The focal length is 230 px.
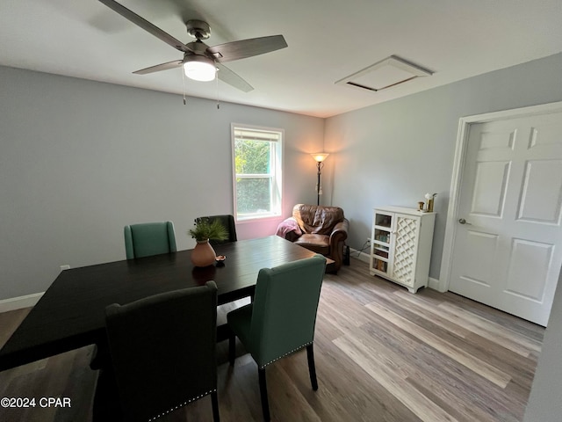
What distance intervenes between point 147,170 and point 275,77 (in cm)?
196

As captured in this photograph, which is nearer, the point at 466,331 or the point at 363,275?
the point at 466,331

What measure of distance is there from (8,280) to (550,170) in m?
5.43

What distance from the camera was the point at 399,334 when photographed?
2.11 metres

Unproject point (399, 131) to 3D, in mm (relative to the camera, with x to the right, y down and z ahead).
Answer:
(1655, -1114, 3178)

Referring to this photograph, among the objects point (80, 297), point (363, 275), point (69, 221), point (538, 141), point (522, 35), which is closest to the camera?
point (80, 297)

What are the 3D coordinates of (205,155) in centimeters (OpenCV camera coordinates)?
(-110, -81, 328)

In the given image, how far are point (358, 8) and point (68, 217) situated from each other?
3.39 m

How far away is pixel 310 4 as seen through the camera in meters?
1.39

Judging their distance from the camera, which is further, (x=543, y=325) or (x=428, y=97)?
(x=428, y=97)

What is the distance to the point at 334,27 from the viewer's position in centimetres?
161

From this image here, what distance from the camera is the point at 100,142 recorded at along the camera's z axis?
2.64 metres

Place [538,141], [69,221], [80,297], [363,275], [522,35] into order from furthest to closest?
1. [363,275]
2. [69,221]
3. [538,141]
4. [522,35]
5. [80,297]

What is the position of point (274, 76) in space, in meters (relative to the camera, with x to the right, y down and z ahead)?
(-0.07, -1.44, 2.45)

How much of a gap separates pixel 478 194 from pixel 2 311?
5.27 metres

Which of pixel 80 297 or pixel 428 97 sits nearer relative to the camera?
pixel 80 297

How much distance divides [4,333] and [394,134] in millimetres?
4816

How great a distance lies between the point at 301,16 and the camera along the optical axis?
1493 millimetres

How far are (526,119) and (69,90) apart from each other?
4.64m

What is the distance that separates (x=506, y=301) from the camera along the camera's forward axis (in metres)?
2.40

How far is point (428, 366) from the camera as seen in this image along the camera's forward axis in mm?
1766

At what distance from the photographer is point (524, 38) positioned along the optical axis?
1701mm

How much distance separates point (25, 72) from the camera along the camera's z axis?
2.25 m
